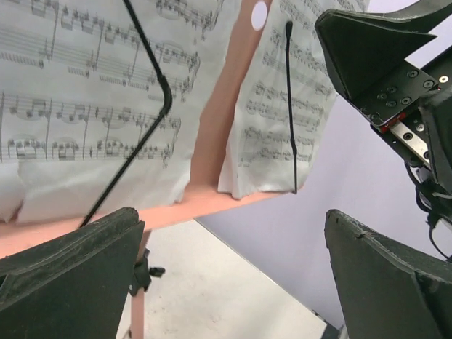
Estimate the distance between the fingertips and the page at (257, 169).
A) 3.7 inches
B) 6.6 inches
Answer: B
